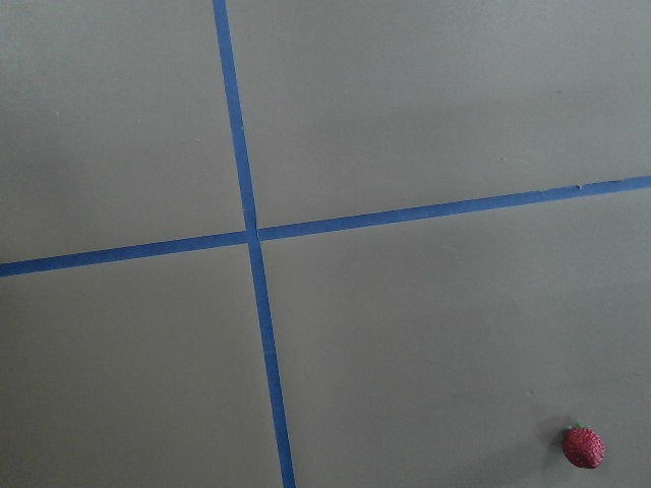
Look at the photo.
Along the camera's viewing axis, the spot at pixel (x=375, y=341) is 0.381 m out.
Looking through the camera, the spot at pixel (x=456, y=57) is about 0.376 m away.
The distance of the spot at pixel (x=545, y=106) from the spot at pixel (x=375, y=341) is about 0.233 m.
